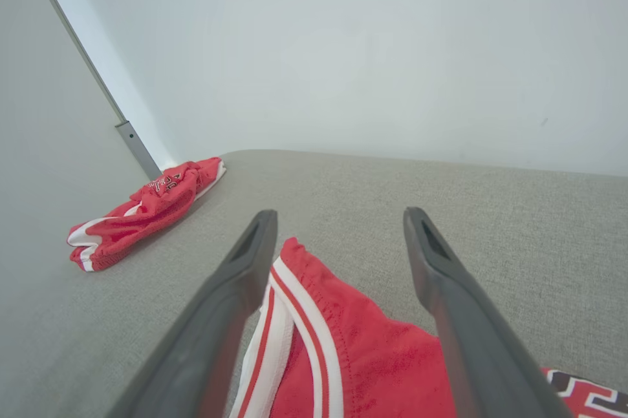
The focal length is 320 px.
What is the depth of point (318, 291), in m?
0.191
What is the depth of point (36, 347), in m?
0.313
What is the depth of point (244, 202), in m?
0.418
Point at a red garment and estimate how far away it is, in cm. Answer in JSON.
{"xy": [102, 239], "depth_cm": 38.3}
